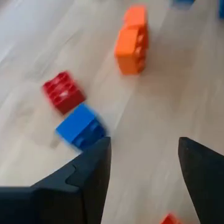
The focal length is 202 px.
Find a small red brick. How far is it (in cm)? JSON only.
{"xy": [63, 92], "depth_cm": 19.3}
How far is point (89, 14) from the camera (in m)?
0.273
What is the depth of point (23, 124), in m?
0.209
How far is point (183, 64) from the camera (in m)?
0.204
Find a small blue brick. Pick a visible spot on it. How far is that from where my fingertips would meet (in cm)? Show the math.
Where the fingertips would meet: at (144, 149), depth ≈ 11.0 cm
Small blue brick: at (80, 126), depth ≈ 15.8 cm
Ahead = object depth - fingertip depth = 15.8 - 11.0 = 4.8 cm
Right of the fingertips ≈ -4.5 cm
Down from the fingertips ≈ -0.9 cm
Distance = √(ahead² + right² + down²) = √(4.8² + (-4.5)² + (-0.9)²) = 6.6 cm
